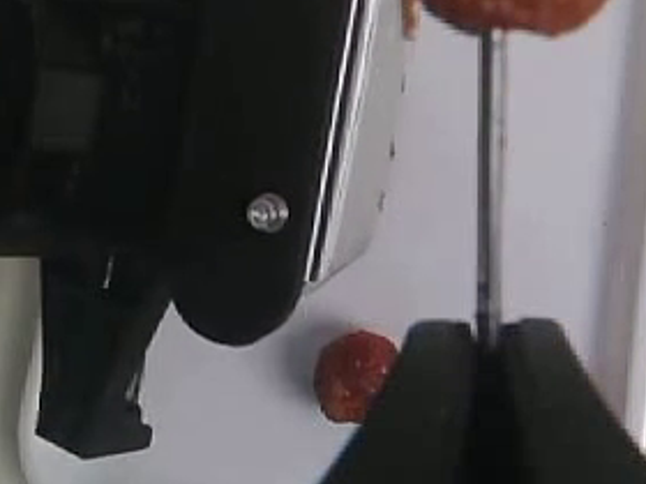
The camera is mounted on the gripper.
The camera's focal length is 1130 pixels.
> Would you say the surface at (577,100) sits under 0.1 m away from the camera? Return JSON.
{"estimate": false}
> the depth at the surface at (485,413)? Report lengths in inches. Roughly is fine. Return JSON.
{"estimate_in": 4}
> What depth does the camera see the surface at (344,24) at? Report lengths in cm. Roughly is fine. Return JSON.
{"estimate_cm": 18}
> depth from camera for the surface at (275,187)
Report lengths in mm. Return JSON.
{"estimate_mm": 189}
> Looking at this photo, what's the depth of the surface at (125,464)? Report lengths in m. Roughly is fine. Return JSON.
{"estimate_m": 0.38}
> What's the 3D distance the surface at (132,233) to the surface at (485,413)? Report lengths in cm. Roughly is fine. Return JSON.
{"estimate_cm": 11}
